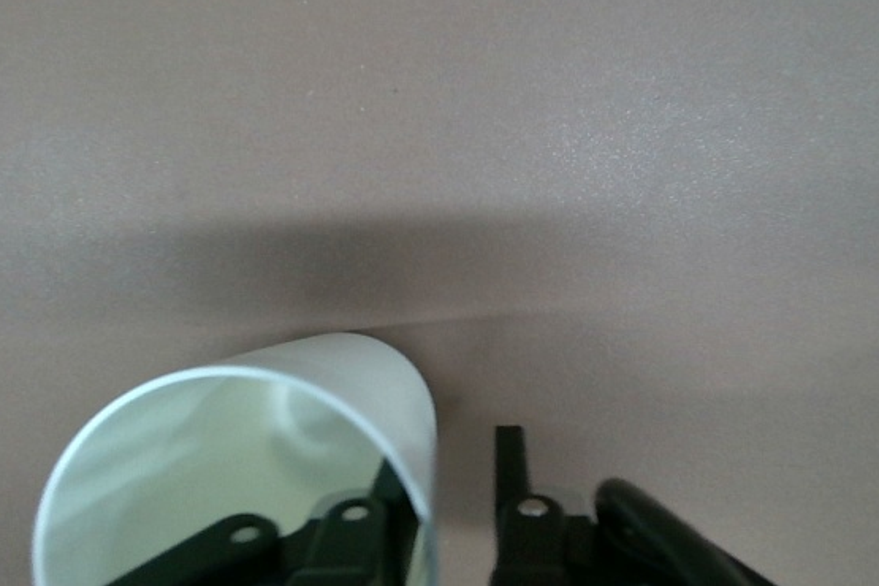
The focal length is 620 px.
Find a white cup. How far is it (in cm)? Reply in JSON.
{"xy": [271, 431], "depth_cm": 19.0}
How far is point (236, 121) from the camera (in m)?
0.191
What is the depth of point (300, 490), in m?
0.190
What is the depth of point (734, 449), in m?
0.190
